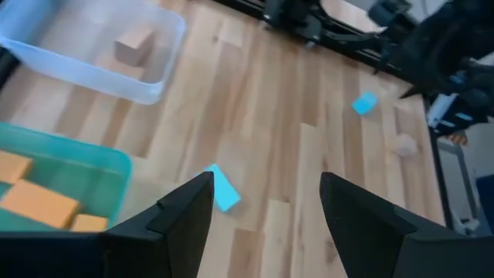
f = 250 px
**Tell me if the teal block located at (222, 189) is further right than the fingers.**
No

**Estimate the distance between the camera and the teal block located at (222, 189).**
Around 33.3 centimeters

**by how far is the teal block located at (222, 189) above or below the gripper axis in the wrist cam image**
Down: 11.8 centimeters

